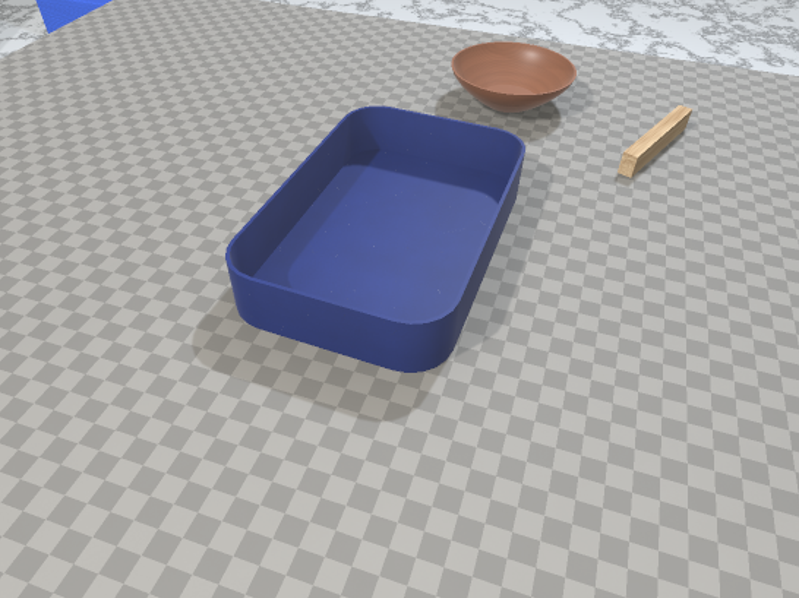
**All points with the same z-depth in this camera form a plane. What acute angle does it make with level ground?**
46°

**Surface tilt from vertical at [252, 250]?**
0°

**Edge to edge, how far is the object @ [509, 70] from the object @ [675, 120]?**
59 millimetres

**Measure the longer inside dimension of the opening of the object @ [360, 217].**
159 millimetres

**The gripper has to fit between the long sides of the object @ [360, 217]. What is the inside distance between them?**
102 millimetres

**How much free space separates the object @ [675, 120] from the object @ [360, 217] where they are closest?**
67 millimetres

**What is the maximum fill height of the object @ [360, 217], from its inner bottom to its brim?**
28 millimetres

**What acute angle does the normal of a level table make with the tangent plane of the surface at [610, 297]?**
90°

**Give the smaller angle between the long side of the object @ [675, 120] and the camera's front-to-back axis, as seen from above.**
40°

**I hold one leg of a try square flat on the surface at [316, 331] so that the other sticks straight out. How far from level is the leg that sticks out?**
0°

